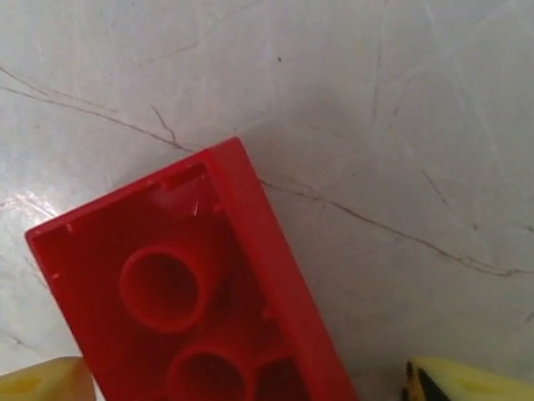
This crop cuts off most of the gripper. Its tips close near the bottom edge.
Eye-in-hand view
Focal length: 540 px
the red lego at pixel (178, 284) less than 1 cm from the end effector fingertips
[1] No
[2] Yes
[1]
